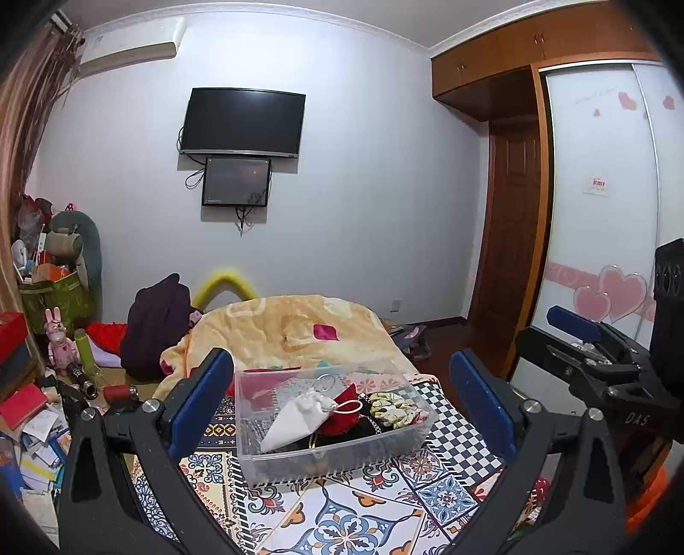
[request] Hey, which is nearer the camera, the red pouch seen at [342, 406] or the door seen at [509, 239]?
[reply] The nearer one is the red pouch.
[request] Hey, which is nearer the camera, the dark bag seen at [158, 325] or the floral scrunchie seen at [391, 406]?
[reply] The nearer one is the floral scrunchie.
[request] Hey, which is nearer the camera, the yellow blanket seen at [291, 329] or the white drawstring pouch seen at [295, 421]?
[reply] The nearer one is the white drawstring pouch.
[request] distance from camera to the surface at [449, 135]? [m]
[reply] Maybe 1.909 m.
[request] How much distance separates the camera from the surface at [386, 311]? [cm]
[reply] Somewhere near 209.1 cm.
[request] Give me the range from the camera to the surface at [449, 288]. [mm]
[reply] It's roughly 2314 mm from the lens.
